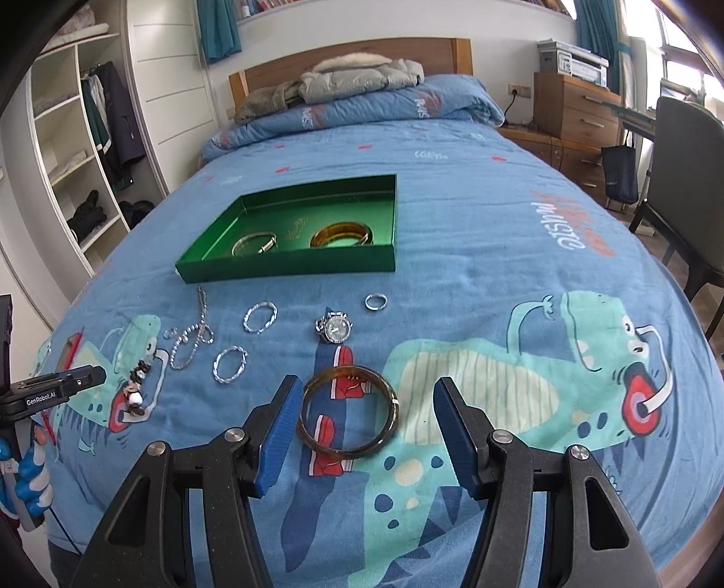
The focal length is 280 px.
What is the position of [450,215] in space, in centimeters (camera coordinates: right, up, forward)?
(11.7, 13.3, 37.2)

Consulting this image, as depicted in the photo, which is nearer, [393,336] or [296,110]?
[393,336]

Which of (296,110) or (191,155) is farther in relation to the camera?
(191,155)

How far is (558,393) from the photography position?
0.179 meters

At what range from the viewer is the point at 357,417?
0.195 meters

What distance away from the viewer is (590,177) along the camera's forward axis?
1.194m

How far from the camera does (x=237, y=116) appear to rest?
106.7 cm

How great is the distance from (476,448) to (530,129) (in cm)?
190.0

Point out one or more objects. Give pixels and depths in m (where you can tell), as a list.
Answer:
- metal bangle (270, 242)
- watch (336, 329): 0.244 m
- amber bangle (317, 240)
- small ring (376, 302)
- green tray (290, 272): 0.308 m
- dark chair (683, 190)

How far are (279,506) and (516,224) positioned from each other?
0.419 metres

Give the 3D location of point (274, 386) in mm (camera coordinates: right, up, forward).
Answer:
(-79, -65, 218)

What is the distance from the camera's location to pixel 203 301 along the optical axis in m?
0.305

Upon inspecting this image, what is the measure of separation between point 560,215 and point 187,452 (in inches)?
19.96

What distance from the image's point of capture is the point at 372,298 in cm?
27.0

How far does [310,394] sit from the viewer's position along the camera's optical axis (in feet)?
0.683

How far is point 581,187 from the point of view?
4.146 feet

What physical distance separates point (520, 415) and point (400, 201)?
0.354 m

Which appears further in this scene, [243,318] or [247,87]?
[247,87]
